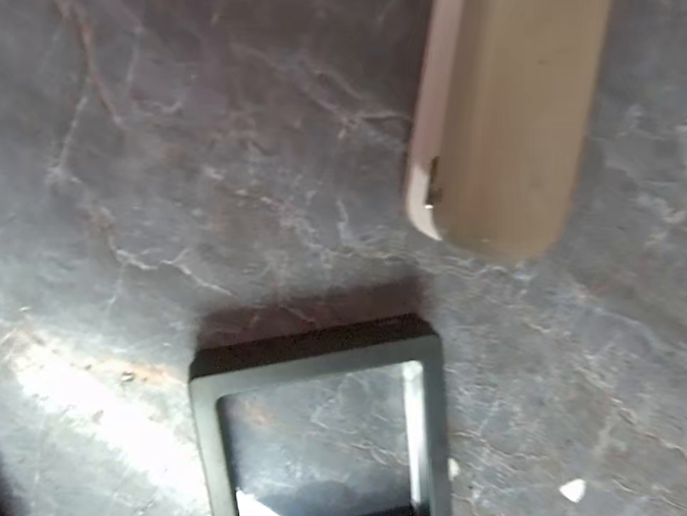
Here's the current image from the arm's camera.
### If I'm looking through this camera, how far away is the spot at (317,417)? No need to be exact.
0.18 meters

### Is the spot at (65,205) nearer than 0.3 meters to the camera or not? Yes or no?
Yes

